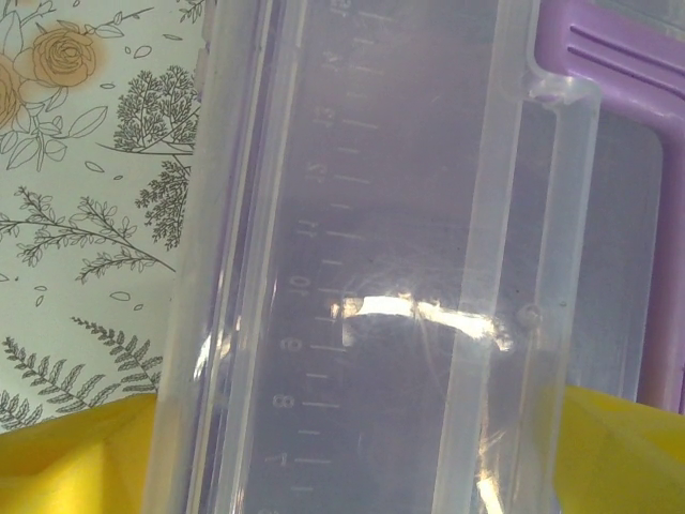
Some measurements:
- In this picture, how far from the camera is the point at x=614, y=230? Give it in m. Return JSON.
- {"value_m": 0.179}
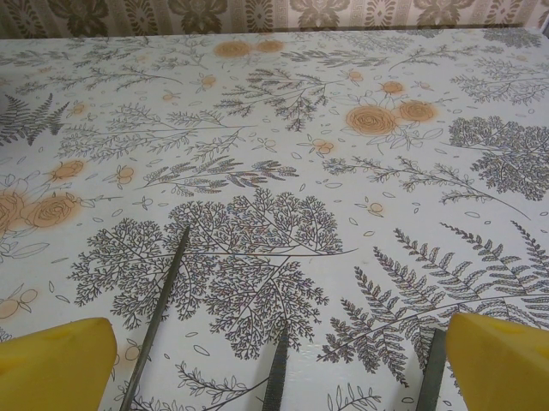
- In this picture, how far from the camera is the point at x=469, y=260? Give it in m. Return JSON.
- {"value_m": 0.186}
